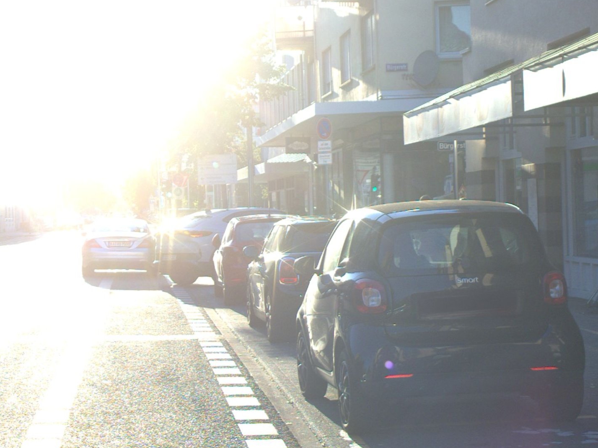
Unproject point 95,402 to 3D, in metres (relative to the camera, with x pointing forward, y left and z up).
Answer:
(11.64, 1.66, -1.44)

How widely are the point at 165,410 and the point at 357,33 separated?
3147cm

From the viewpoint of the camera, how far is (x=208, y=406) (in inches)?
451

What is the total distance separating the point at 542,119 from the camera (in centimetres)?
2235

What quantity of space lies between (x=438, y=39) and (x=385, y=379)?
2688cm

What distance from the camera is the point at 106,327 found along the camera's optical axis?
1912 centimetres

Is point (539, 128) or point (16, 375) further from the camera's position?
point (539, 128)

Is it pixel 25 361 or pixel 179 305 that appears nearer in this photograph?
pixel 25 361

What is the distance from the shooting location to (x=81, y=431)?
10.0 meters

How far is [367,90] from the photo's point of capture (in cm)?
4018

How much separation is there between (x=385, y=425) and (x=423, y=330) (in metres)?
0.67

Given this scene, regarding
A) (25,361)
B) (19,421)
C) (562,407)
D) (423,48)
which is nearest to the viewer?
(562,407)

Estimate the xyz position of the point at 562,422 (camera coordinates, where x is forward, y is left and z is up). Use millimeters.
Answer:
(9885, -1804, -1350)

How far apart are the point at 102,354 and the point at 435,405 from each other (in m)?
6.53

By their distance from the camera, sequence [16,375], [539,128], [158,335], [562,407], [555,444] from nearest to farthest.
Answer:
[555,444] < [562,407] < [16,375] < [158,335] < [539,128]

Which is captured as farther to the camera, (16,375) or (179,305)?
(179,305)

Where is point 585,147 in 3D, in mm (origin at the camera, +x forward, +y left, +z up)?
(21015, -4168, 1106)

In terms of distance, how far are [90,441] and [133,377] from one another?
3.50 metres

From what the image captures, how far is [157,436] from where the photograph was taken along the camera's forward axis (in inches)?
391

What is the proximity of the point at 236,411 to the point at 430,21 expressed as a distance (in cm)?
2547

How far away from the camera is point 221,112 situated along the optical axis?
120 ft

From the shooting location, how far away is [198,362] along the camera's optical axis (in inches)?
574

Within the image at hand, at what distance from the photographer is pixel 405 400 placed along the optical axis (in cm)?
944
